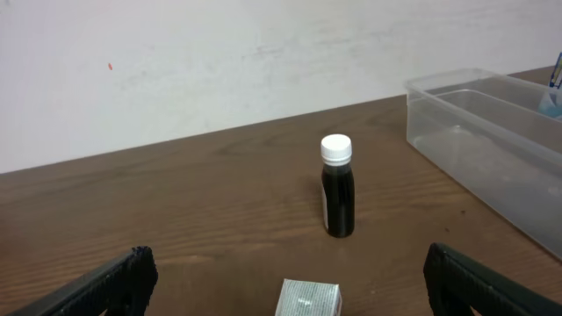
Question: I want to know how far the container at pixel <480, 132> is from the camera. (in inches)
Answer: 12.2

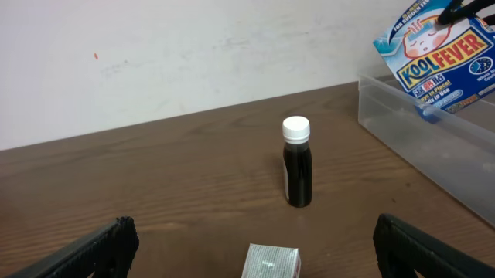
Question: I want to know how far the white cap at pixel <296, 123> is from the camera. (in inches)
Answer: 10.9

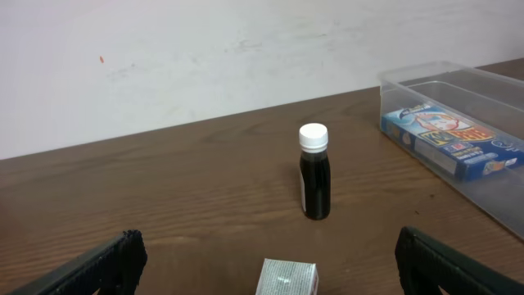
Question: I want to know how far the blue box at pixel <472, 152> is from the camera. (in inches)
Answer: 11.8

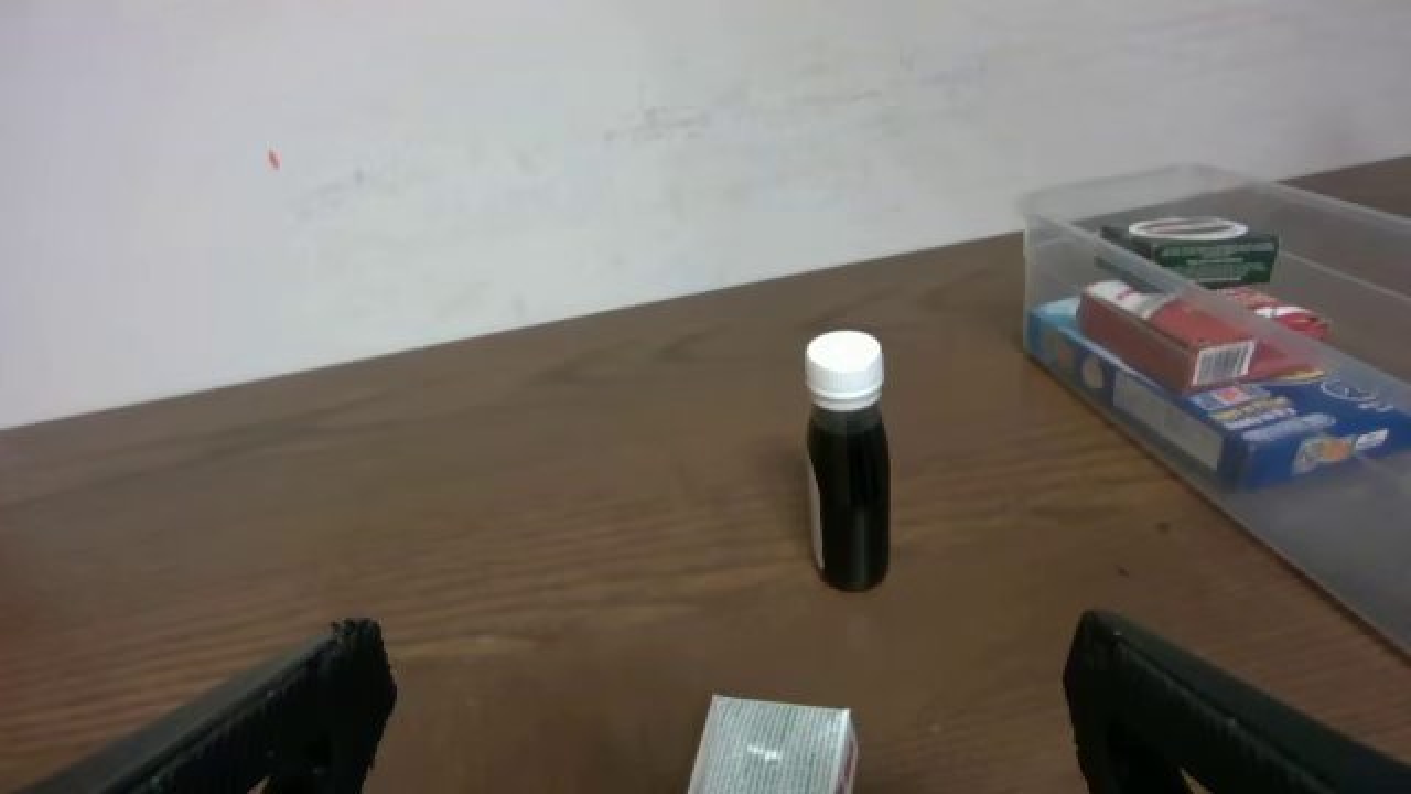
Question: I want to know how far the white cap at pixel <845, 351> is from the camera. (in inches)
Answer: 10.9

